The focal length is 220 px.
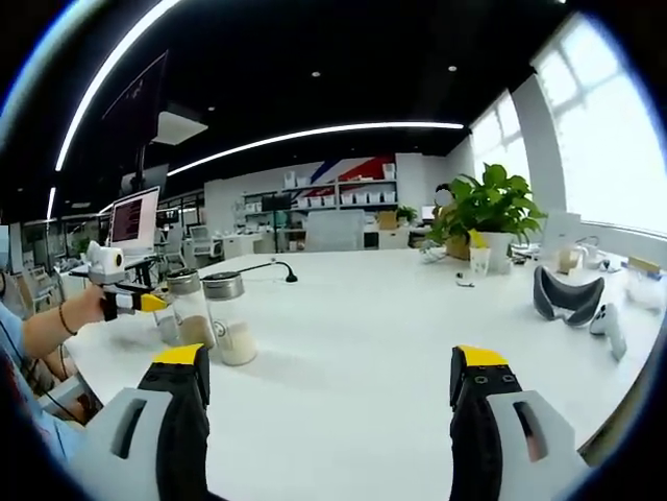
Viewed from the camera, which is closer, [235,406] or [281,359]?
[235,406]

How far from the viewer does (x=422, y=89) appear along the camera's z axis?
7.956 feet

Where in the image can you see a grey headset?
(568, 297)

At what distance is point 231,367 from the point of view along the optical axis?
0.243m

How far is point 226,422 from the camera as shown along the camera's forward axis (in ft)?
0.485

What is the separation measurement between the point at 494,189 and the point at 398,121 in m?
3.352

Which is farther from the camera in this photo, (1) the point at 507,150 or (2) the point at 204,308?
(1) the point at 507,150

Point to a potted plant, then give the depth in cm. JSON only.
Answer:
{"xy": [485, 208], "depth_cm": 57.5}

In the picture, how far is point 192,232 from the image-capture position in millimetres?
3494

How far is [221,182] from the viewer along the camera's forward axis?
525.1 centimetres

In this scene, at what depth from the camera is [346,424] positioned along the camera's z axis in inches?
6.18

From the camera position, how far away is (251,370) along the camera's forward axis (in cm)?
24.4

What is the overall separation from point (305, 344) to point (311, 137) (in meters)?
5.037

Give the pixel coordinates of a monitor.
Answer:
(130,219)

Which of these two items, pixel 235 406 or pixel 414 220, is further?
pixel 414 220

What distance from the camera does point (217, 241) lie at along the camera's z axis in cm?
349.9

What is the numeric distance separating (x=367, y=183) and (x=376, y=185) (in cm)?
23.7

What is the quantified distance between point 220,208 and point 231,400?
5.987 metres

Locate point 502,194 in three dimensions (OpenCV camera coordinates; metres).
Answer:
(0.525, -0.166, 0.507)

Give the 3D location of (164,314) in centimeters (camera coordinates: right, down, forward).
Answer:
(-28.4, 11.2, 27.9)
